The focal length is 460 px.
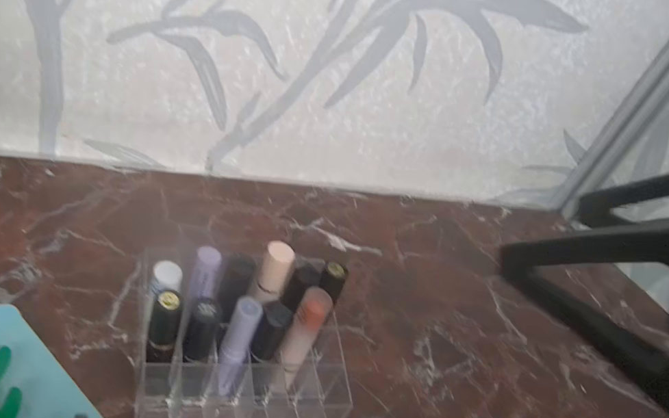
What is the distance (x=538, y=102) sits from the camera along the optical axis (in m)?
0.753

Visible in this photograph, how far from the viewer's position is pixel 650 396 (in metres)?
0.193

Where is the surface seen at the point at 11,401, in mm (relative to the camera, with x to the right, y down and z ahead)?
(-185, 106, 235)

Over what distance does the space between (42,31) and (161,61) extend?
0.127 metres

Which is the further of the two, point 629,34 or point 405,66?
point 629,34

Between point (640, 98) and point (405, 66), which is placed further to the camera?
point (640, 98)

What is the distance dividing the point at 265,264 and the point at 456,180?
20.88 inches

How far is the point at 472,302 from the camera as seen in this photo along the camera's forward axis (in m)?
0.562

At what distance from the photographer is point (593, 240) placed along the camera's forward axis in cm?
19.9

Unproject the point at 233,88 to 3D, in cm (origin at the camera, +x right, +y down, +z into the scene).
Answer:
(-12.3, -13.7, 53.9)

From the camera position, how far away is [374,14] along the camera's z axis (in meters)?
0.564

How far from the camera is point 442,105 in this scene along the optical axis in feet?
2.254

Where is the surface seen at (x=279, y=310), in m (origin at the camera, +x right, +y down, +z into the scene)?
(-0.038, 0.063, 0.309)

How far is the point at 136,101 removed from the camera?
1.625 ft

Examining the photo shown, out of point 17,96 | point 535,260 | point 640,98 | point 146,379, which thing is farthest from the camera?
point 640,98

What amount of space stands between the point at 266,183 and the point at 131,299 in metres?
0.254

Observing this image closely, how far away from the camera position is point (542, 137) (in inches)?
31.51

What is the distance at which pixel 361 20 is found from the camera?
0.559 metres

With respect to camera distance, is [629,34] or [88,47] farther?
[629,34]

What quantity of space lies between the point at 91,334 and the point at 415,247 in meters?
0.392

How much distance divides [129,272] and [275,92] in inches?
11.24

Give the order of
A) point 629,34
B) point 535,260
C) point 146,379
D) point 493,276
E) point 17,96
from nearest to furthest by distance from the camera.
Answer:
point 535,260 < point 146,379 < point 17,96 < point 493,276 < point 629,34

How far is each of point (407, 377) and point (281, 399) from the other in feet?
0.420
